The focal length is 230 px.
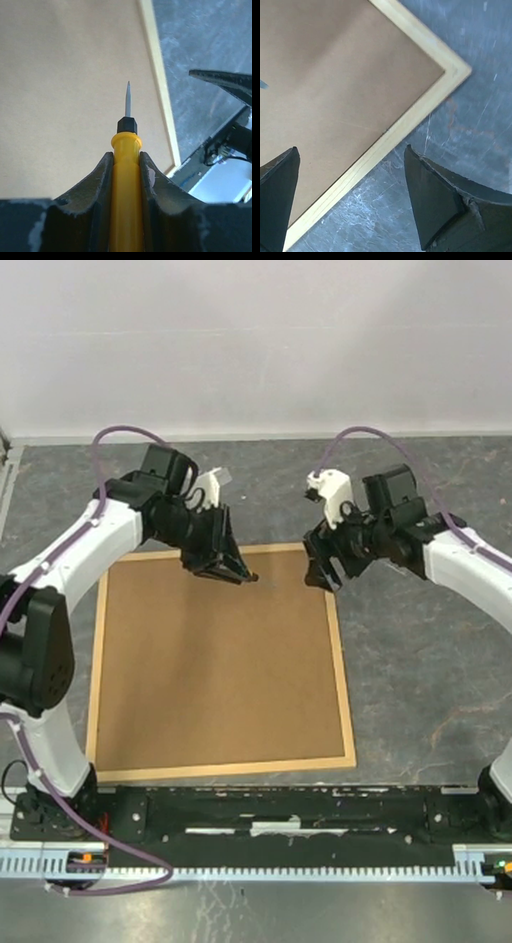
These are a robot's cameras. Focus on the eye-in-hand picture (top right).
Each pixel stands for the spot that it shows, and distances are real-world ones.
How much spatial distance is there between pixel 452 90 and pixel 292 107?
15.6cm

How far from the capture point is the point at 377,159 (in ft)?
0.731

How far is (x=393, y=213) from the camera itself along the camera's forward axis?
0.767 feet

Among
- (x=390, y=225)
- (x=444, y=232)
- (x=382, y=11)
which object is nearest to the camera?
(x=444, y=232)

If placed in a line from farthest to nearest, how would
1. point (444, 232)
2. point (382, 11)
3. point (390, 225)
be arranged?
1. point (390, 225)
2. point (382, 11)
3. point (444, 232)

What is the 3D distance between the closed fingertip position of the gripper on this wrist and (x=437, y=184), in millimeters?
69

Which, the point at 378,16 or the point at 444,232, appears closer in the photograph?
the point at 444,232

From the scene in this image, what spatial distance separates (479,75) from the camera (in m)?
0.217

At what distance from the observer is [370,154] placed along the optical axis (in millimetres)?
222

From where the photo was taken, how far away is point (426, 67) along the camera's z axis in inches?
8.37

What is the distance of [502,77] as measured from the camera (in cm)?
21.7

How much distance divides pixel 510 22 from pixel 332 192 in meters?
0.225

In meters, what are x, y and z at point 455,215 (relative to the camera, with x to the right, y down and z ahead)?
(0.023, 0.030, 0.078)

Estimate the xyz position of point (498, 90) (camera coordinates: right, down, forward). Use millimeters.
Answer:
(99, -31, 218)

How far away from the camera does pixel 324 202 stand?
0.227 metres

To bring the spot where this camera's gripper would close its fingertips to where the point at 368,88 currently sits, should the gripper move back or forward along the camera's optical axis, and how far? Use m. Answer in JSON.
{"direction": "forward", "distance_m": 0.069}

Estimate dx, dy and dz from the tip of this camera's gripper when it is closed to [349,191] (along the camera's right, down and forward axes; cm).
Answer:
(-1.5, 5.1, 8.6)

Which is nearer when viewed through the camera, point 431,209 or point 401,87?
point 431,209

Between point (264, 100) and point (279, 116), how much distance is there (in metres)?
0.024

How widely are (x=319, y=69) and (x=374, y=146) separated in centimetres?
9.3

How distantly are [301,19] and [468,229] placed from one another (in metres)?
0.224

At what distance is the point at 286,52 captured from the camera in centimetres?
21.7

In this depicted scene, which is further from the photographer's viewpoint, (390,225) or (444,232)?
(390,225)

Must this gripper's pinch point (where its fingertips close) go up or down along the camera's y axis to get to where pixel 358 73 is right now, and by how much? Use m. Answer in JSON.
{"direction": "up", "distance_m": 0.067}

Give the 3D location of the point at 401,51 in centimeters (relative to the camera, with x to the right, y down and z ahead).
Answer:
(1.3, -6.8, 21.2)

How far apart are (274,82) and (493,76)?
0.688 feet

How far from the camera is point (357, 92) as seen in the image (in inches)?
8.55
